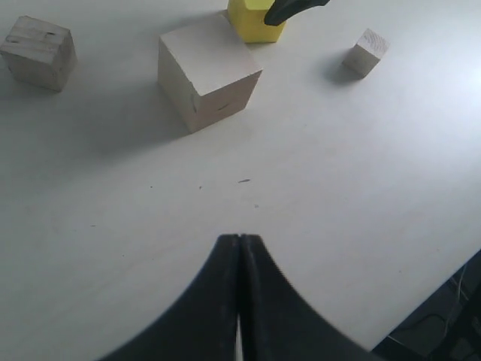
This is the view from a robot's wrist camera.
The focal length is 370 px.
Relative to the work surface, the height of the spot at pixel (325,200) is 0 mm.
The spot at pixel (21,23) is 51 mm above the work surface.
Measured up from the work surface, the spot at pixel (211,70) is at 80 mm.
